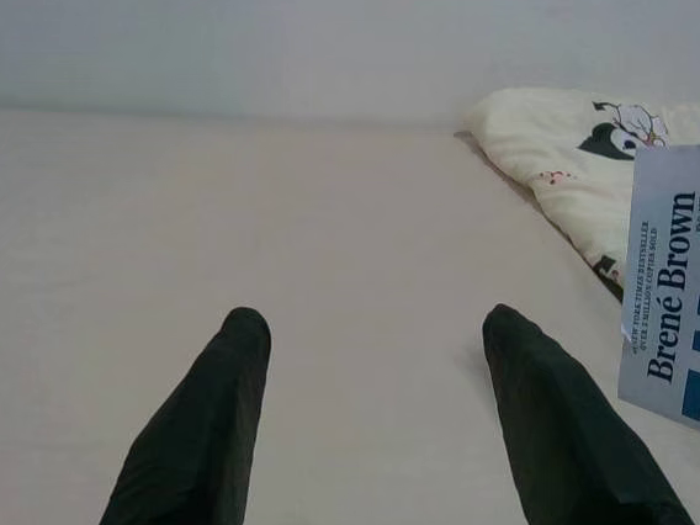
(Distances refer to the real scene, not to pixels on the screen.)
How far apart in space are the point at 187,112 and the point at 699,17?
0.856 metres

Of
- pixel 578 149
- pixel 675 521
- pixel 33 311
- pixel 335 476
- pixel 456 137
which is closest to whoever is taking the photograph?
pixel 675 521

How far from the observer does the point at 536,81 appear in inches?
33.10

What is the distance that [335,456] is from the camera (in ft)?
1.130

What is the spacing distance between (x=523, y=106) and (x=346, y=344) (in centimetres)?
54.6

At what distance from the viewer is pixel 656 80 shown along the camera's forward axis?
863 millimetres

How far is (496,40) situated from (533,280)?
18.55 inches

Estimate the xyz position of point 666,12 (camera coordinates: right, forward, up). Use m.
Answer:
(0.516, 0.813, 0.408)

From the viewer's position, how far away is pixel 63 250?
1.606 ft

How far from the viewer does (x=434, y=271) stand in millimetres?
524

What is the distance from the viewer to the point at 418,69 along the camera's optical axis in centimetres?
81.0

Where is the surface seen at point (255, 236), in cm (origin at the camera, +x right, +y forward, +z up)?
(-10.3, 54.5, 2.9)

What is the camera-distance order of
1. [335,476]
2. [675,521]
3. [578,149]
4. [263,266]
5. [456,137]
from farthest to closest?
1. [456,137]
2. [578,149]
3. [263,266]
4. [335,476]
5. [675,521]

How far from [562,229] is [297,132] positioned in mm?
422

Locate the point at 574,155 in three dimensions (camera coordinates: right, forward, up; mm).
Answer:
(307, 684, 146)

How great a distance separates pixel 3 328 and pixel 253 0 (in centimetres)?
58.8

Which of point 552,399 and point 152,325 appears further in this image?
point 152,325

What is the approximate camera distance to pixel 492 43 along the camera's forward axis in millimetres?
805

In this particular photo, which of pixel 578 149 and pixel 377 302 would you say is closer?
pixel 377 302

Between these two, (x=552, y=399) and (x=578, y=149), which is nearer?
(x=552, y=399)

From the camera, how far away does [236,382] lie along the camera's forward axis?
77mm

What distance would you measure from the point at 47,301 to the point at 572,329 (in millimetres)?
473

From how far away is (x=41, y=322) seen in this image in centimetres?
41.0
